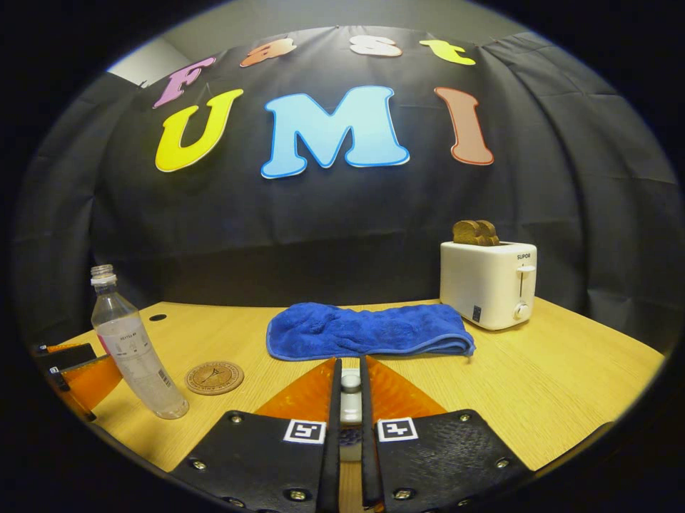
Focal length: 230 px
camera range to the spot at (447, 134) (metres): 0.524
est. distance the spot at (197, 201) to the spot at (162, 279) (metres): 0.307
sensor-to-spot at (486, 337) distance (metres): 0.290
the spot at (530, 169) observed depth (metres): 0.491
measured depth of the spot at (162, 279) (metres): 0.561
depth reading for the spot at (347, 105) (metres): 0.519
